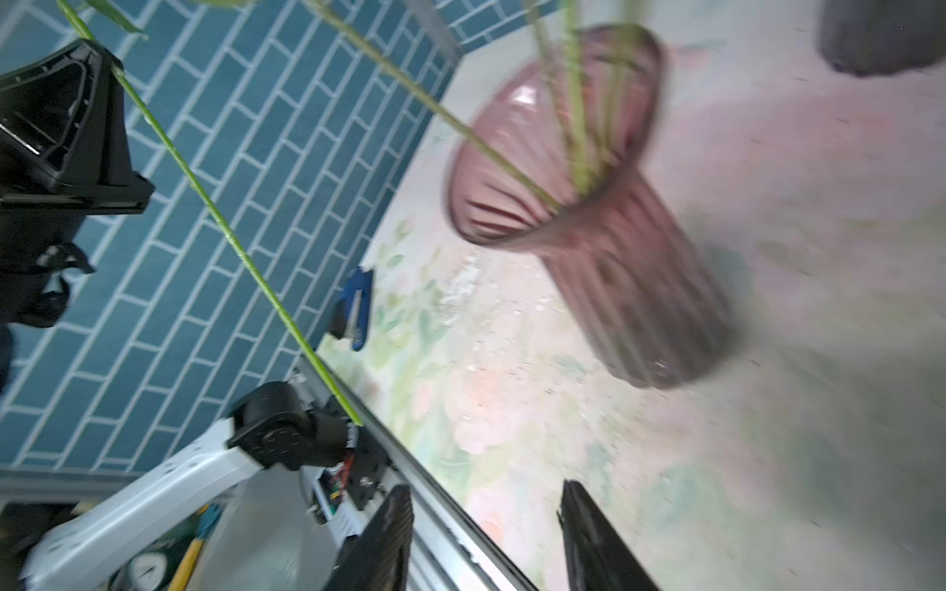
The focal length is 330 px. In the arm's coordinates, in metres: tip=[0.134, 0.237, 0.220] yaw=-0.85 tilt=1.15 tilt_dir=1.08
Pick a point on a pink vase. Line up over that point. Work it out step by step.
Pink vase: at (642, 294)
Going straight down, the gripper lands at: (666, 516)
Offset right in the image: about 0.043 m, ignoring height (the point only appears left of the landing spot because of the viewpoint)
Offset up in the image: about 0.095 m
Image right, in the arm's axes = (cos(yaw), sin(yaw)) = (cos(-0.85), sin(-0.85)) = (0.660, -0.751)
Image up, in the arm's axes = (-sin(yaw), cos(yaw)) = (0.751, 0.660)
Move = offset right * image right + offset up * image up = 0.043 * (0.660, -0.751) + 0.095 * (0.751, 0.660) = (0.100, 0.030) m
Target = tip + move = (0.134, 0.237) + (0.100, 0.030) = (0.234, 0.267) m
Distance to move = sqrt(0.100^2 + 0.030^2) = 0.104 m
Lined up to begin with (within 0.02 m)? 0.104 >= 0.02, so no
